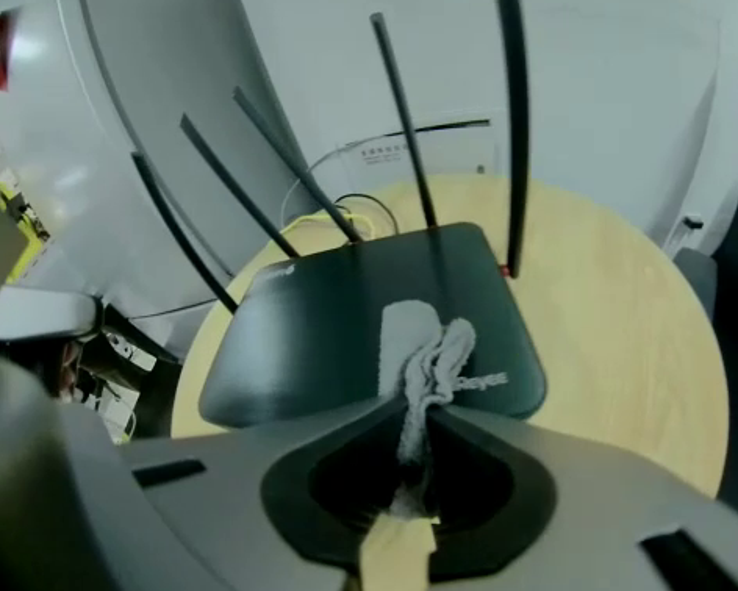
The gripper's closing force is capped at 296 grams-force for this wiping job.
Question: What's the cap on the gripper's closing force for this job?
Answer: The closing force is capped at 296 grams-force.

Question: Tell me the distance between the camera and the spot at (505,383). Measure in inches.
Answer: 4.2 inches

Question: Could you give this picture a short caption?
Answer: Gripper wiping a router with a cloth

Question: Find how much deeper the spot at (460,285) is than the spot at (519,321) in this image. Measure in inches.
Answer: 1.3 inches

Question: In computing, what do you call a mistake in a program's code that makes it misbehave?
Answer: A bug

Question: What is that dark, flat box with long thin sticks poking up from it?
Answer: A Wi-Fi router

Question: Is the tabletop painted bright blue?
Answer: No, the tabletop is a light wood colour.

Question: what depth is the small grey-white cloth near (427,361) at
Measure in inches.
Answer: 4.5 inches

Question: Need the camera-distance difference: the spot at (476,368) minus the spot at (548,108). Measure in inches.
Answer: -5.6 inches

